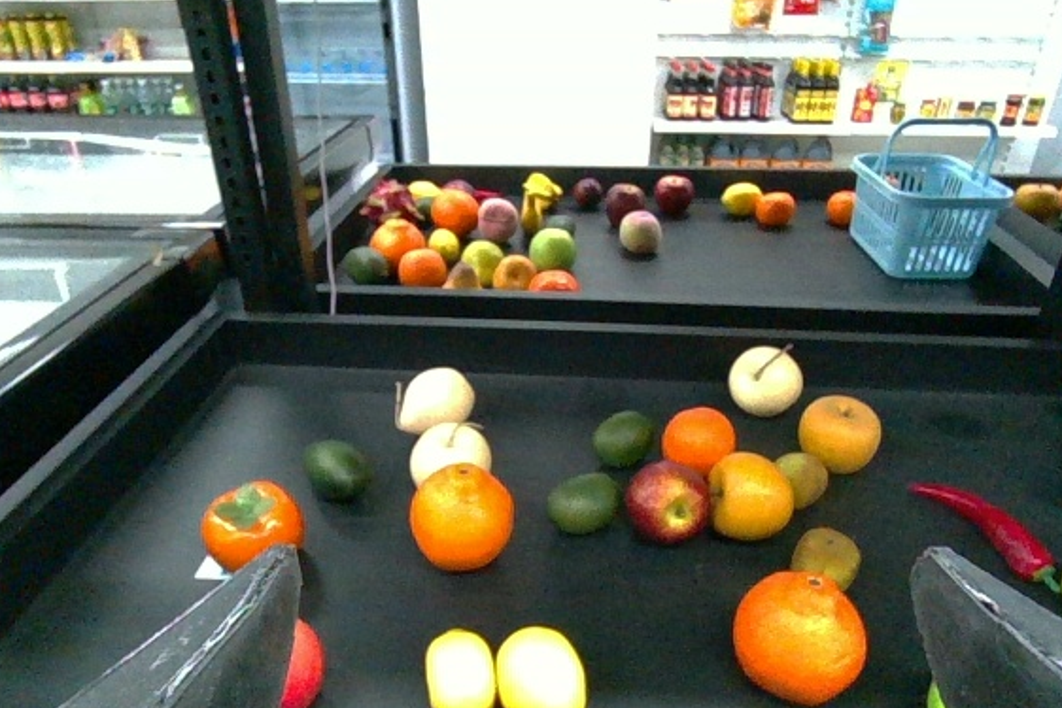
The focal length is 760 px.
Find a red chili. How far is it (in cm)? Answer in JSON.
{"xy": [1023, 552], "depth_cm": 69.0}
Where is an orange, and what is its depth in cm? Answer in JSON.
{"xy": [796, 627], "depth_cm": 54.9}
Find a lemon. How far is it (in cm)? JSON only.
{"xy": [541, 671], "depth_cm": 55.3}
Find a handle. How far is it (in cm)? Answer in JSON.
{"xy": [981, 165], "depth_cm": 140.4}
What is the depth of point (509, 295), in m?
1.11
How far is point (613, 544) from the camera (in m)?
0.74
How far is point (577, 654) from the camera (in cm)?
62.5
